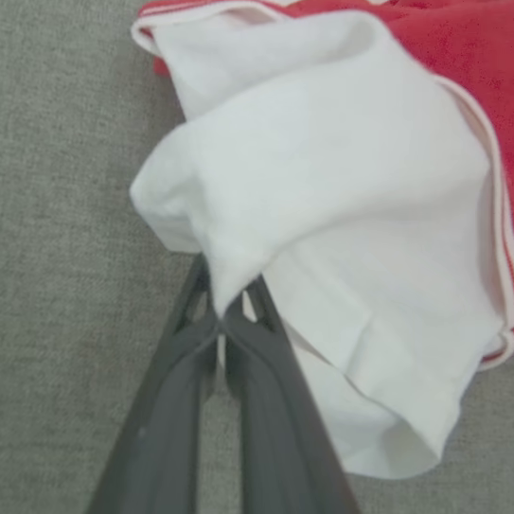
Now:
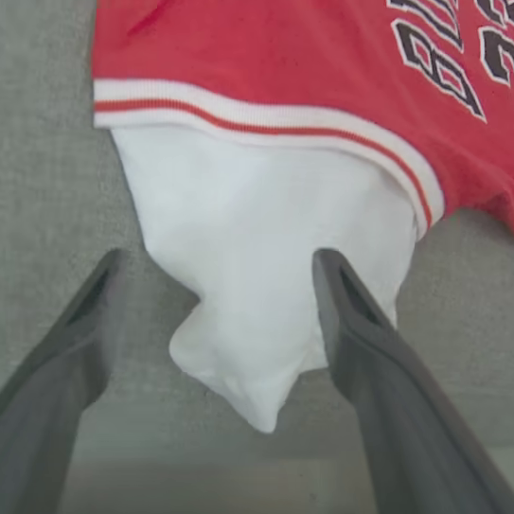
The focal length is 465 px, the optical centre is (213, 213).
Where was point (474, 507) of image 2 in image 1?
on the gripper
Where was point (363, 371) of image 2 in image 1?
on the gripper
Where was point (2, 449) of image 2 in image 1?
on the gripper
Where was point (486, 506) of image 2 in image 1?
on the gripper
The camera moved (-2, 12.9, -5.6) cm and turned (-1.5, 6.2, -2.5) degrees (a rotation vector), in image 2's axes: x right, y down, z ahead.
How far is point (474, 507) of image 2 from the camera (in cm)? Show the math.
Match in image 1: it moves with the camera, so can't triangulate
Estimated depth ≈ 5.3 cm
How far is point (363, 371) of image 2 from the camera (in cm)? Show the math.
Match in image 1: it moves with the camera, so can't triangulate
Estimated depth ≈ 7.8 cm
